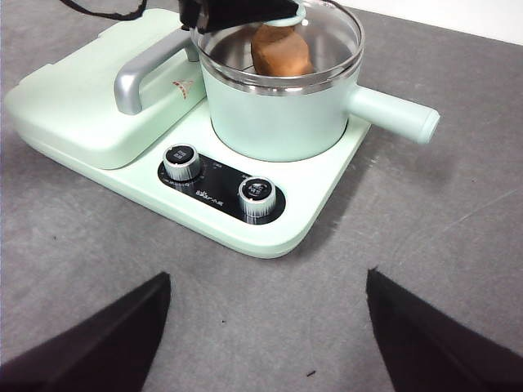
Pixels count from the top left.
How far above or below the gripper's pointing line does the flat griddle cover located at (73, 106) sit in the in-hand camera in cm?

2.0 centimetres up

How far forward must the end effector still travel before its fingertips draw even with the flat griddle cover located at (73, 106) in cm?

Roughly 27.8 centimetres

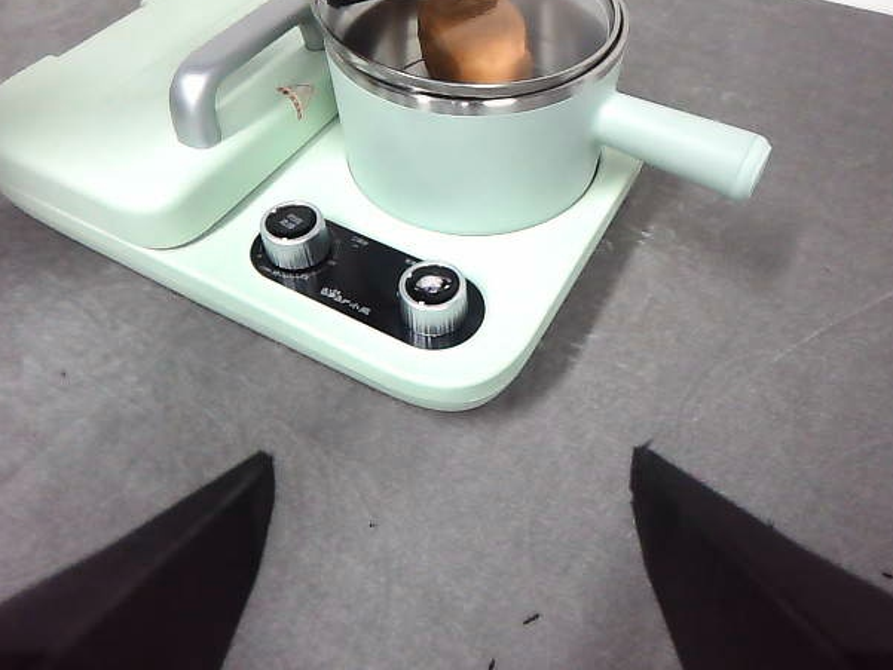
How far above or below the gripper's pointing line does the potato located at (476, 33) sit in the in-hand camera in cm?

8.0 centimetres up

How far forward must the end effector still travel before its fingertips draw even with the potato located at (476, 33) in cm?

Roughly 26.8 centimetres

